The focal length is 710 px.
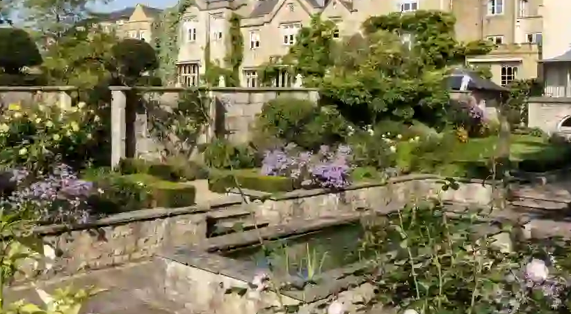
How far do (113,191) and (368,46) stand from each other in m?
16.6

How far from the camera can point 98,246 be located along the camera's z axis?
10165 mm

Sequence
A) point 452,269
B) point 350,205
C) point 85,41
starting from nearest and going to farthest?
1. point 452,269
2. point 350,205
3. point 85,41

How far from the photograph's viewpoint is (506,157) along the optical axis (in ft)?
20.4

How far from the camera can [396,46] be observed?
85.9 feet

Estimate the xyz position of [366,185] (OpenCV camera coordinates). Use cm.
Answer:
(179, 63, 1566)

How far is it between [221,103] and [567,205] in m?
9.35

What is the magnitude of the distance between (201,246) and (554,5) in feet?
97.3

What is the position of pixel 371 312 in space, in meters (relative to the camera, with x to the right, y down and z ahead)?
(0.53, 0.96, 4.39)

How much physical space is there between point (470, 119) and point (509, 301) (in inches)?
990

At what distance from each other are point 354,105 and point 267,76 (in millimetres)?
12116

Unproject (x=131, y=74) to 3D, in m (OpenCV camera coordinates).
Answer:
(-4.12, -2.20, 18.98)

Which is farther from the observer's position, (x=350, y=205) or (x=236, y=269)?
(x=350, y=205)

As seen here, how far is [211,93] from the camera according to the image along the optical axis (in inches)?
764

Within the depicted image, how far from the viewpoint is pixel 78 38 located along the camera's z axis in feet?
64.7

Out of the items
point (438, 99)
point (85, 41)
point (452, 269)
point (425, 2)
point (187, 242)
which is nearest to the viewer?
point (452, 269)

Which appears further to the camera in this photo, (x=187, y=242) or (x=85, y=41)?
(x=85, y=41)

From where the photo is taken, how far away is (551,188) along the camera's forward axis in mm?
18680

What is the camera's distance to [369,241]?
428 cm

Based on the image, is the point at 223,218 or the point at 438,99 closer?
the point at 223,218

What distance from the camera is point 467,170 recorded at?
17.8 m

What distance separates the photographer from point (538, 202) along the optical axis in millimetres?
16801

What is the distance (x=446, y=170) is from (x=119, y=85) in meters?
8.50
